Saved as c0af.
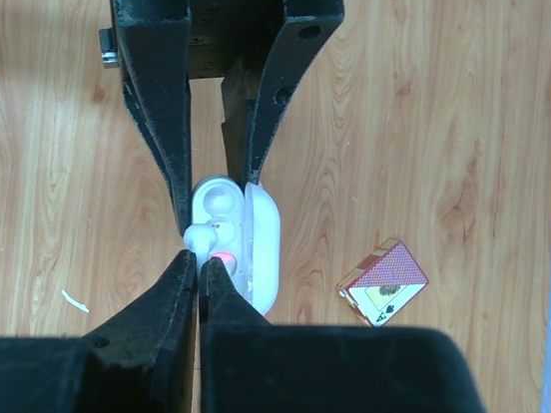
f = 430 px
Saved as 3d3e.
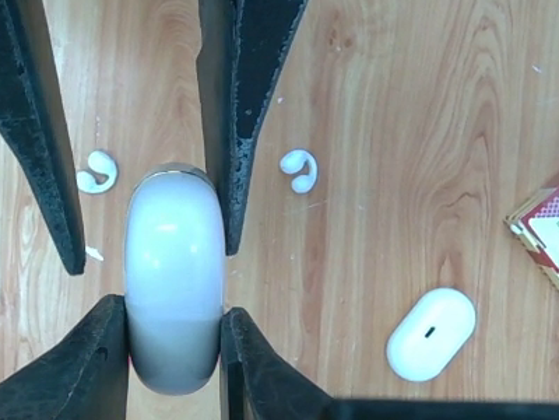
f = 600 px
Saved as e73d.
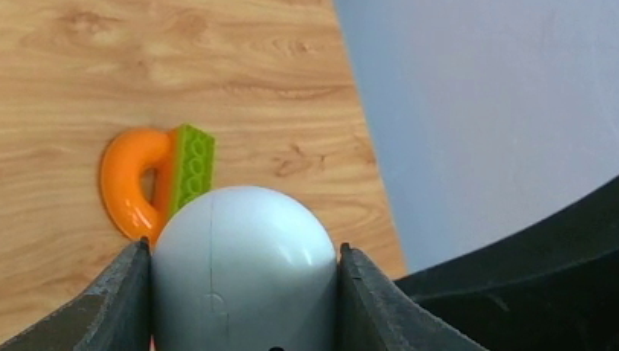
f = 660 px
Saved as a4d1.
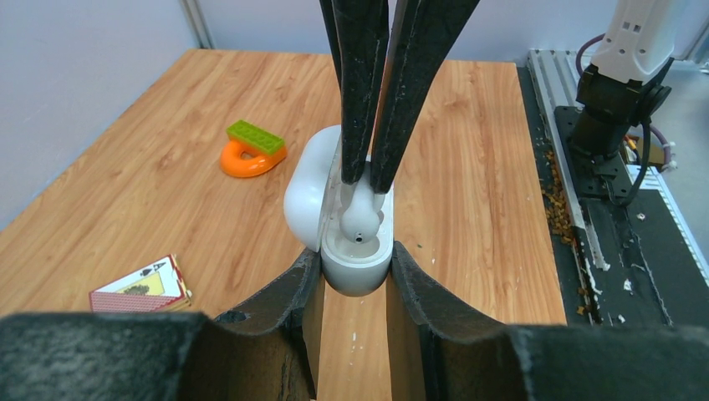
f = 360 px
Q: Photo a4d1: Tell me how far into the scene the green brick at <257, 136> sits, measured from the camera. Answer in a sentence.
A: Relative to the camera, the green brick at <257, 136> sits at a depth of 0.539 m.
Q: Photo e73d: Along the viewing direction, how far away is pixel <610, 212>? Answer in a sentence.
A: The distance from the camera to pixel <610, 212> comes out to 0.162 m.
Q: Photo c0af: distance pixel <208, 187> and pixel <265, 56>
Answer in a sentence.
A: Between pixel <208, 187> and pixel <265, 56>, the distance is 0.064 m.
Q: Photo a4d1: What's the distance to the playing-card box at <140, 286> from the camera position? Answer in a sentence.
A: The distance from the camera to the playing-card box at <140, 286> comes out to 0.392 m.
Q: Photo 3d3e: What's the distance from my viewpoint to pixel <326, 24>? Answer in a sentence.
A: The depth at pixel <326, 24> is 0.409 m.
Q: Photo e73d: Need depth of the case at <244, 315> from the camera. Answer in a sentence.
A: Relative to the camera, the case at <244, 315> sits at a depth of 0.125 m.
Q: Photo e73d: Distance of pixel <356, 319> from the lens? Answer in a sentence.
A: Pixel <356, 319> lies at roughly 0.120 m from the camera.
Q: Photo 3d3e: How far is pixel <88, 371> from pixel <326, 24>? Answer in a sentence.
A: Taking depth into account, pixel <88, 371> and pixel <326, 24> are 0.353 m apart.
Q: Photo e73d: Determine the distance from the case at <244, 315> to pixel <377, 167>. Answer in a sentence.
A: The 3D distance between the case at <244, 315> and pixel <377, 167> comes to 0.649 m.
